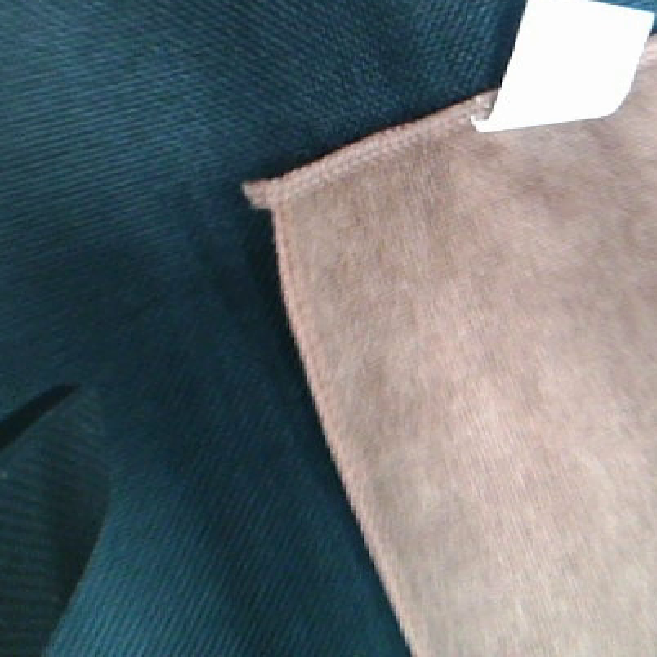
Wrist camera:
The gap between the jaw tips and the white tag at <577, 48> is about 0.092 m.
